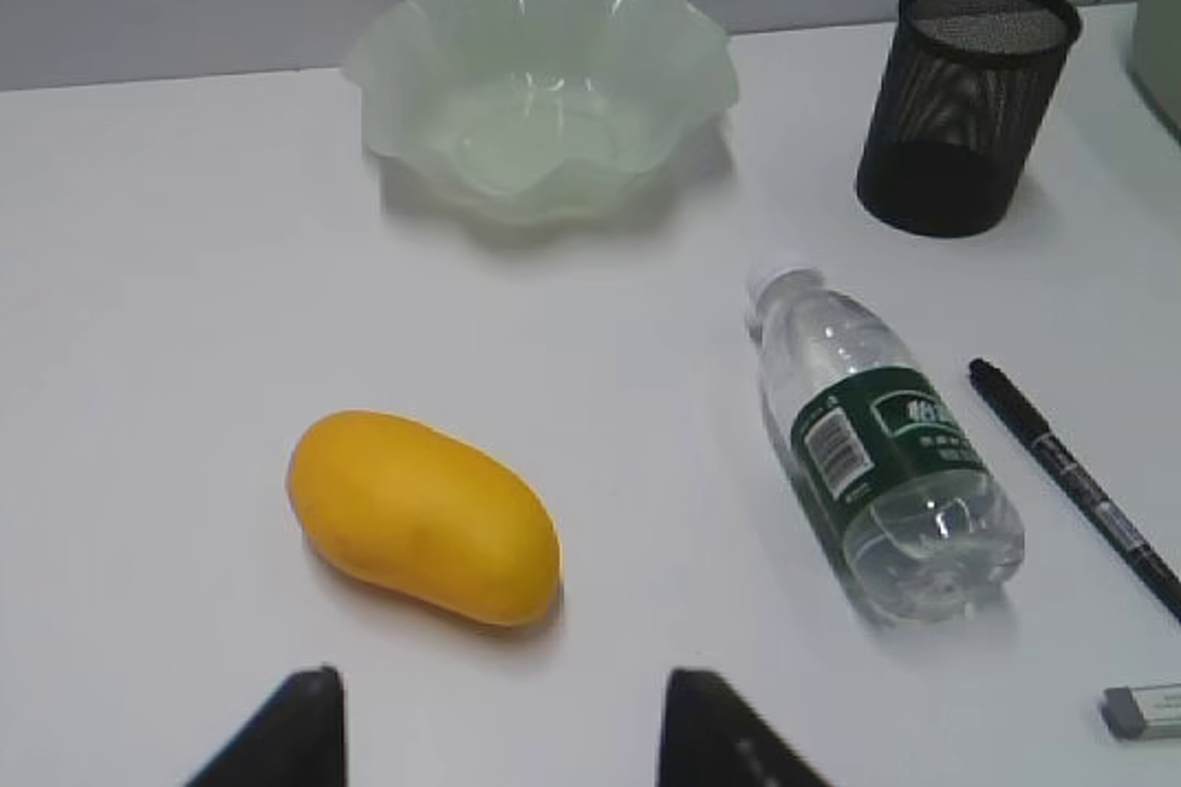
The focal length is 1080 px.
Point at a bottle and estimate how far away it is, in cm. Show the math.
Position in the image: (928, 530)
Edge pixels: (804, 475), (933, 389)
Size in pixels = √((933 − 804)² + (475 − 389)²) = 155 px
True size ≈ 5.6 cm
Distance from the camera = focal length × true size ÷ size in pixels = 1080 × 5.6 ÷ 155 = 39.0 cm
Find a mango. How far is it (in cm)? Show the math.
Position in the image: (404, 508)
Edge pixels: (288, 465), (558, 561)
Size in pixels = √((558 − 288)² + (561 − 465)²) = 287 px
True size ≈ 11.2 cm
Distance from the camera = focal length × true size ÷ size in pixels = 1080 × 11.2 ÷ 287 = 42.1 cm
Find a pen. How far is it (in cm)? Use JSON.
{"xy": [1008, 402], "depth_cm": 47.3}
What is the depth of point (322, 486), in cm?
40.8
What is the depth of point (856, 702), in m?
0.388
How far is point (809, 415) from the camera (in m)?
0.424
